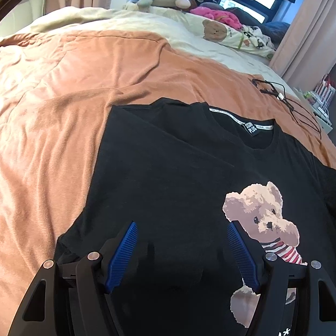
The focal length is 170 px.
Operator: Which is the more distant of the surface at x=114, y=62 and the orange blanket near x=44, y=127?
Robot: The surface at x=114, y=62
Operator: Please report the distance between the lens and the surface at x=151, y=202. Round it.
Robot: About 0.19 m
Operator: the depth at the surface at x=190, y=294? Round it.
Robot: About 0.13 m
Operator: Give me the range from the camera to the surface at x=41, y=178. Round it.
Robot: About 0.17 m
